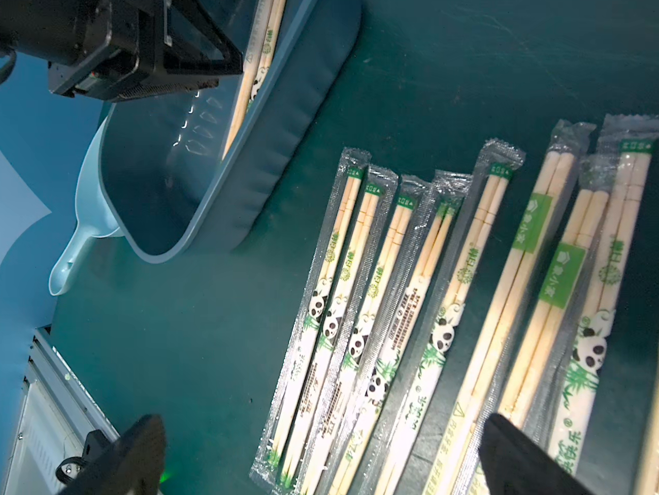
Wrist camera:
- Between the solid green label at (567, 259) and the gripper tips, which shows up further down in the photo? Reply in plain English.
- The gripper tips are further down in the photo.
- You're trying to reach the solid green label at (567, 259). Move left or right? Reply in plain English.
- Easy: right.
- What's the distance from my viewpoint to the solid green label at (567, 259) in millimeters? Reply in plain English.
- The solid green label at (567, 259) sits about 165 millimetres away.
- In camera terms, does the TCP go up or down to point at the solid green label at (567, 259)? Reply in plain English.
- It's up.
